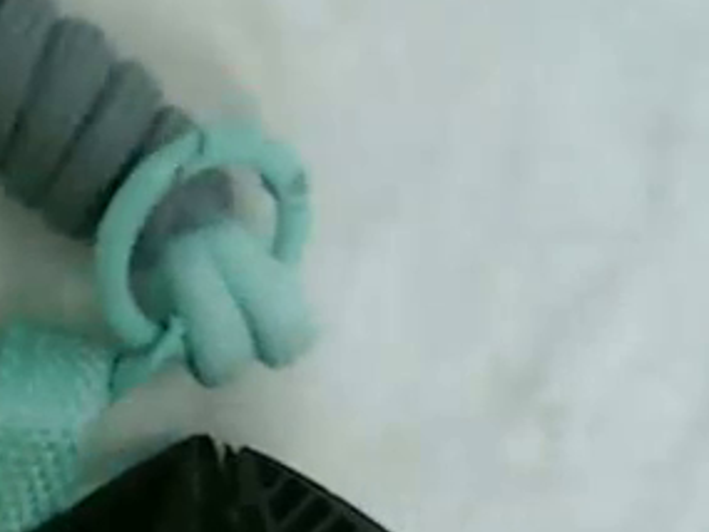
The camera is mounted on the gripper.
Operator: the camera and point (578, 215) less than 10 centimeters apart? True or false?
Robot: False.
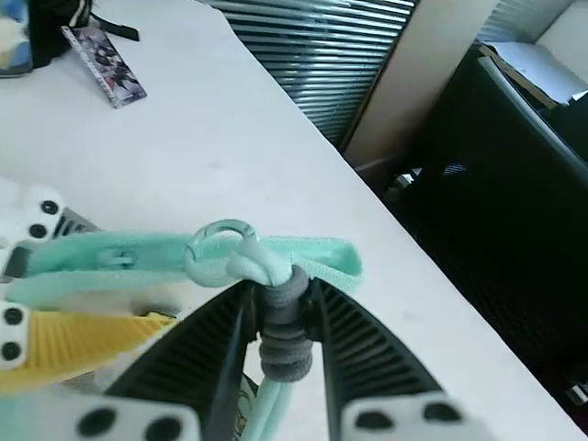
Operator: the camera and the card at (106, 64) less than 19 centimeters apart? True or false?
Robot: False.
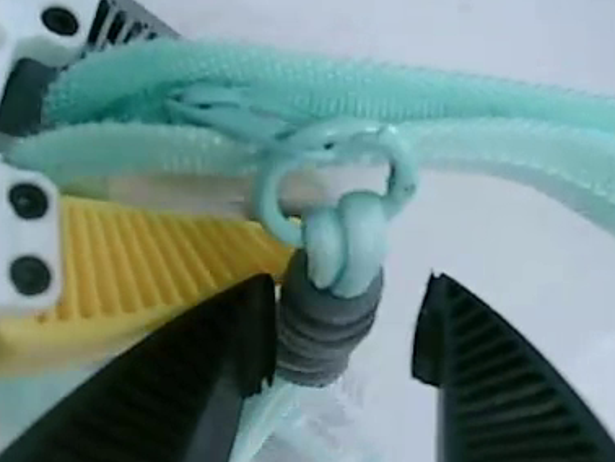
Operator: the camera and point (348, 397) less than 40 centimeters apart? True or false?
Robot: True.
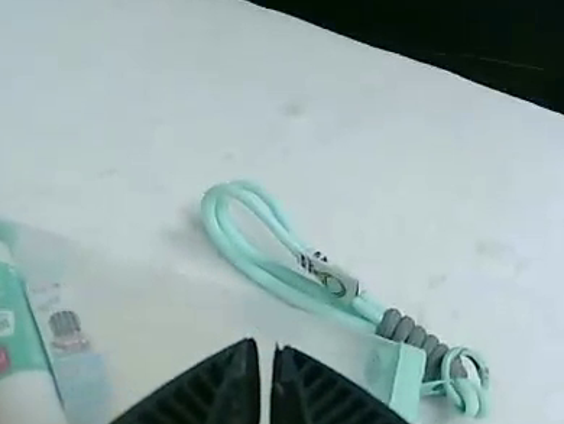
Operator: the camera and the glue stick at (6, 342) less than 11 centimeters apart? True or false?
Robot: False.
